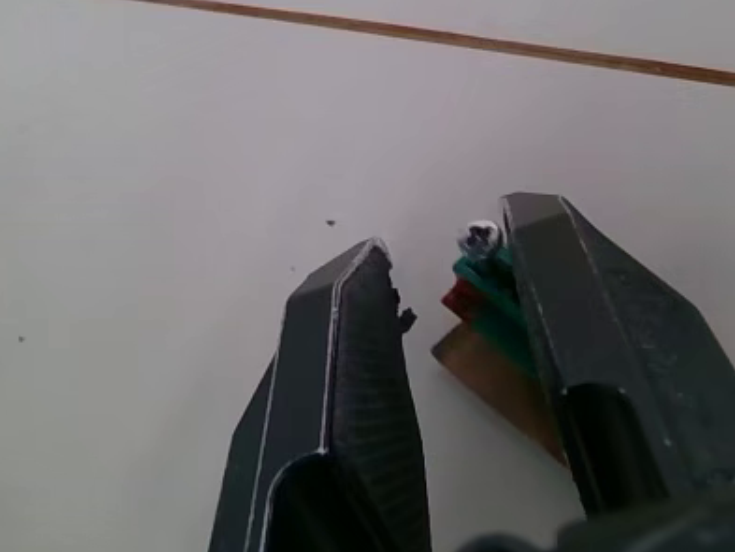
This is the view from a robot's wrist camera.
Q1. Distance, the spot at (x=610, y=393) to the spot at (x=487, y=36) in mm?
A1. about 118 millimeters

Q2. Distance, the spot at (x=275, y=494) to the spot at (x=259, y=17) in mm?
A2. about 155 millimeters

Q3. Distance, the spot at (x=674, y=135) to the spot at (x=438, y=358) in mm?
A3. about 64 millimeters

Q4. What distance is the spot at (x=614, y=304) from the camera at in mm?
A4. about 70 millimeters

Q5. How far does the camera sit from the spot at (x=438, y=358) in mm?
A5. about 116 millimeters

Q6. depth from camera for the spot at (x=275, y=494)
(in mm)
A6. about 67 millimeters

